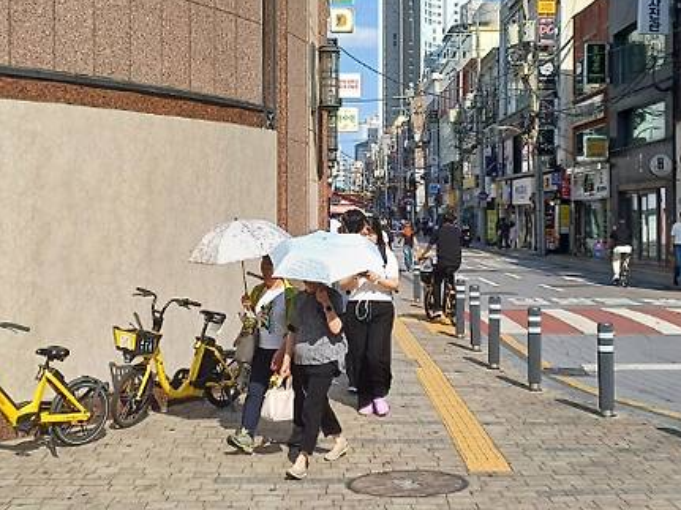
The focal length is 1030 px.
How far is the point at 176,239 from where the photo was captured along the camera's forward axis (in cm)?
1067

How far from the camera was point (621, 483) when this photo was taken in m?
7.28

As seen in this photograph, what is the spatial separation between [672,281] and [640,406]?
800 inches

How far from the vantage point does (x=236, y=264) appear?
12.1 metres

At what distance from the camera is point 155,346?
9570 millimetres

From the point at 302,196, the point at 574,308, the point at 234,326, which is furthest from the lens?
the point at 574,308

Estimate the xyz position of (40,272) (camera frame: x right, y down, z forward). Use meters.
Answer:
(-2.59, 0.15, 9.08)

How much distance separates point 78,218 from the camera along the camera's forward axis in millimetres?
9401

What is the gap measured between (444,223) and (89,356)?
8792 mm

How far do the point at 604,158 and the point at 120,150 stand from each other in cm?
3946

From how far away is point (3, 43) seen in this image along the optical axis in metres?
8.98

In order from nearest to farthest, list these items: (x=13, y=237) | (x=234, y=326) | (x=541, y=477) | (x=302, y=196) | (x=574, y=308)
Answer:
(x=541, y=477) → (x=13, y=237) → (x=234, y=326) → (x=302, y=196) → (x=574, y=308)

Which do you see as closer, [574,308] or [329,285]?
[329,285]

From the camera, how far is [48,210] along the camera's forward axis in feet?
30.0

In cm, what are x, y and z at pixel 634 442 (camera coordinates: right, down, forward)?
(249, 160, 861)

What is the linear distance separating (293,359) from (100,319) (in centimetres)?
272

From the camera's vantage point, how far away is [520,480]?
744 cm

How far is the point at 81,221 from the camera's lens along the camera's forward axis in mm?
9431

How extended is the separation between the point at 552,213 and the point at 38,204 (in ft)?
165

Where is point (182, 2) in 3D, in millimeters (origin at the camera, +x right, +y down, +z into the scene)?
(-1649, -2645, 10885)

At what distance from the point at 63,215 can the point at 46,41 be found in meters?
1.56

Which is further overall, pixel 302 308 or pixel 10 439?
pixel 10 439

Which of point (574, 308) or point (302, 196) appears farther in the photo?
point (574, 308)
